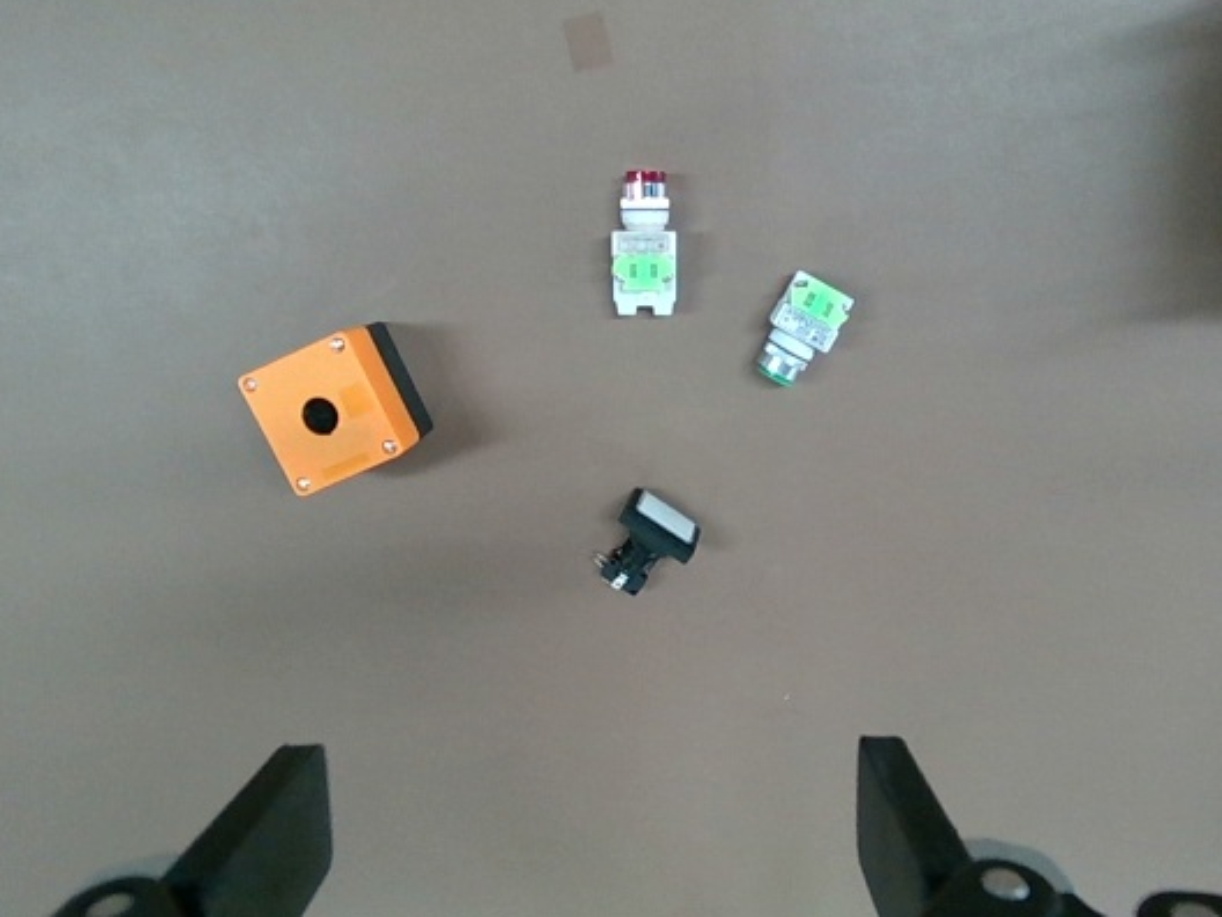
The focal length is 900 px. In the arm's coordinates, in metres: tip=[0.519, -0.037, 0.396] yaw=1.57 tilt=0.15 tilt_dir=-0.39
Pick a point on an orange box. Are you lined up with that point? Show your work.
Orange box: pixel (336, 406)
Going straight down, the gripper lands at: (675, 374)
Gap right in the image ≈ -0.189 m
Gap up in the image ≈ -0.005 m
Image right, in the arm's axes = (cos(yaw), sin(yaw)) = (cos(1.57), sin(1.57)) = (0.001, 1.000)
Image up, in the arm's axes = (-sin(yaw), cos(yaw)) = (-1.000, 0.001)
Move = gap right × image right + gap up × image up = -0.189 × (0.001, 1.000) + (-0.005) × (-1.000, 0.001) = (0.005, -0.189) m
Target = tip + move = (0.519, -0.037) + (0.005, -0.189) = (0.524, -0.226) m
Distance to move = √(0.005² + (-0.189)²) = 0.189 m
Lined up (within 0.02 m)? 0.189 ≥ 0.02, so no
